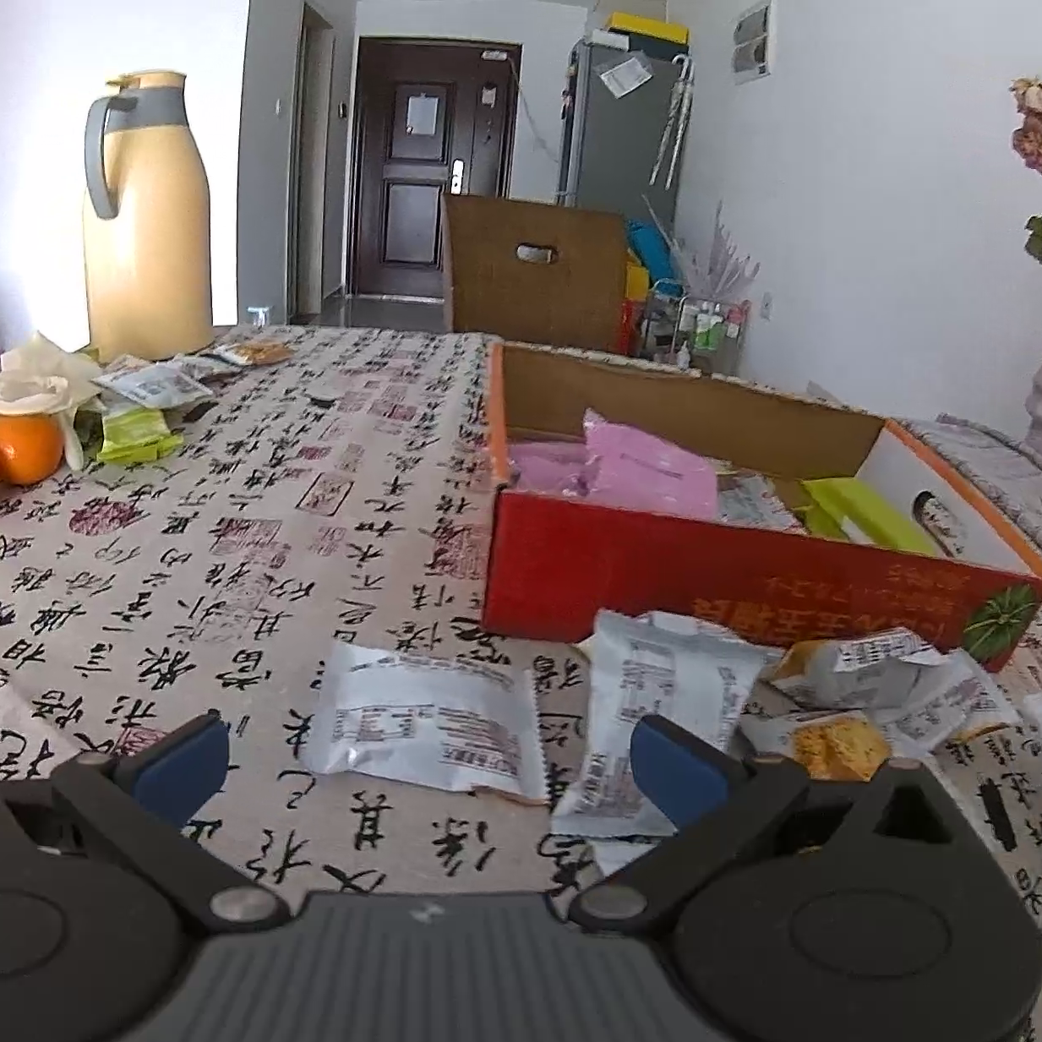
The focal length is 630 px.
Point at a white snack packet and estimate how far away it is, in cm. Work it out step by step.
Position in the image: (393, 715)
Opposite edges: (317, 705), (540, 738)
Size in the image = sqrt((540 - 317)**2 + (738 - 705)**2) = 225 px
True size ~ 8.0 cm
Depth = focal length * true size / size in the image = 630 * 8.0 / 225 = 22.4 cm
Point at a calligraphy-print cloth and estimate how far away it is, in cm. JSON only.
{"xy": [323, 505], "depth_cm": 35.1}
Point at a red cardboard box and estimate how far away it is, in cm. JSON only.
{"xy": [562, 559], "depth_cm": 24.1}
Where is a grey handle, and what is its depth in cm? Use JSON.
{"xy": [97, 184], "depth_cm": 43.9}
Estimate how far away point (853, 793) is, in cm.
7.8
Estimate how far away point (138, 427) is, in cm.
38.7
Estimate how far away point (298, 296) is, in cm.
358.3
